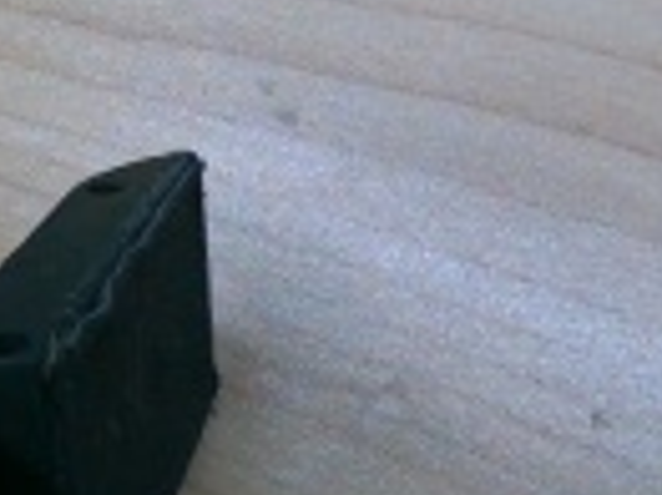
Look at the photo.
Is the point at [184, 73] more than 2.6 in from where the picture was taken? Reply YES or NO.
YES
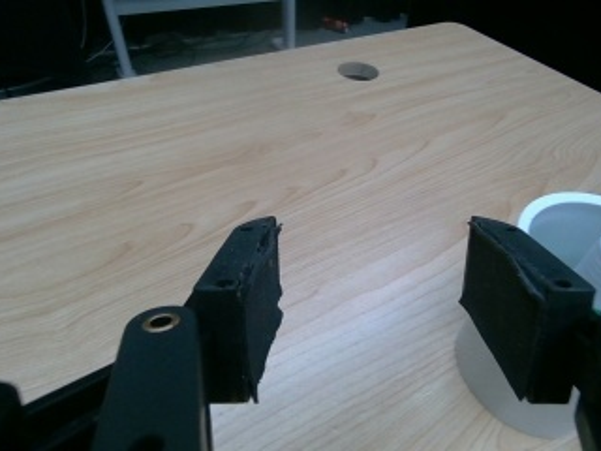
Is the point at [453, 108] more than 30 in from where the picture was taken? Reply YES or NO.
NO
